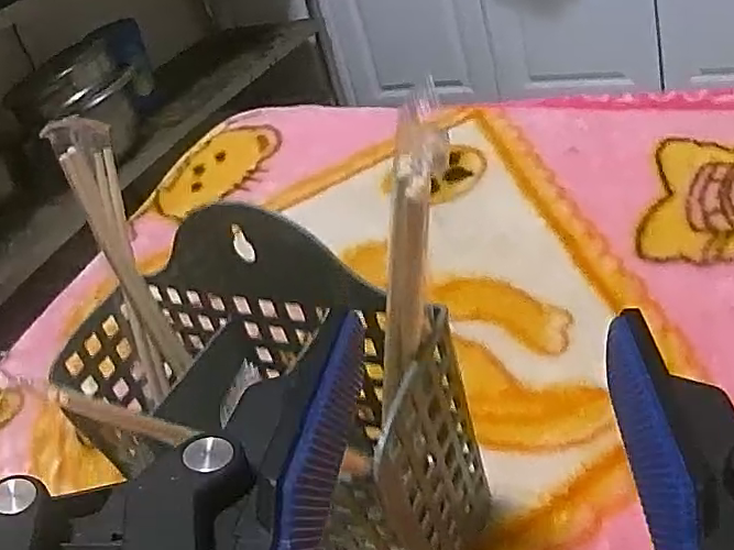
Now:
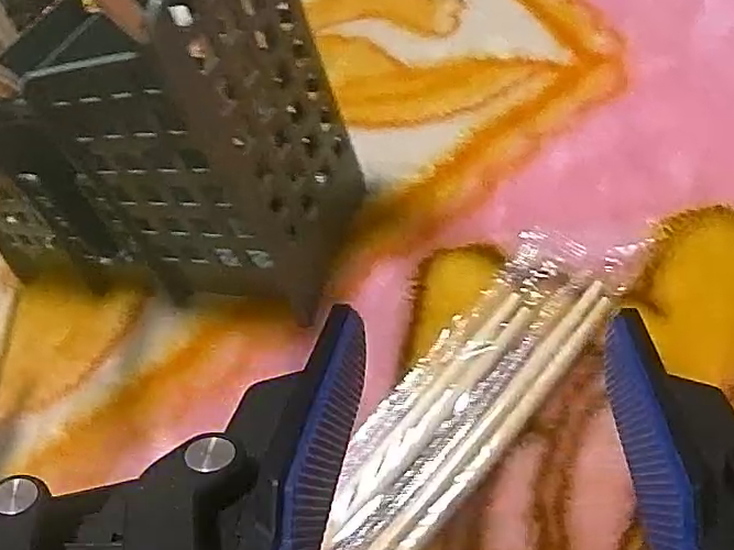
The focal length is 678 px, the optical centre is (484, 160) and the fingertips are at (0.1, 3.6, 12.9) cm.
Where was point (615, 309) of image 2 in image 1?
out of view
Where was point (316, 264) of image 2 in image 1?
out of view
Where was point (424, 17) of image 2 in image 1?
[535, 329]
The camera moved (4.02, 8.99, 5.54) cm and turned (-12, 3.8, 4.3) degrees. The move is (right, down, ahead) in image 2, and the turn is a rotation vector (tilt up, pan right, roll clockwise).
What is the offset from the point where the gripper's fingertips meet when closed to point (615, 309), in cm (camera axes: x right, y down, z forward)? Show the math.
Match in image 1: out of view, so can't triangulate
Estimated depth: about 19.7 cm
Right of the camera: about 3.9 cm
Down from the camera: about 4.5 cm
Offset = (right, down, depth) - fingertips = (3.9, 4.5, 19.7) - (0.1, 3.6, 12.9) = (3.8, 0.9, 6.8) cm
If I closed now, would that point be between the fingertips? no
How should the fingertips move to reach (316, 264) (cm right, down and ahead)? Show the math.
Match in image 1: out of view, so can't triangulate
Estimated depth: about 22.6 cm
Right of the camera: about -5.8 cm
Down from the camera: about 3.6 cm
Offset = (right, down, depth) - fingertips = (-5.8, 3.6, 22.6) - (0.1, 3.6, 12.9) = (-5.9, 0.0, 9.7) cm
If I closed now, would that point be between the fingertips? no
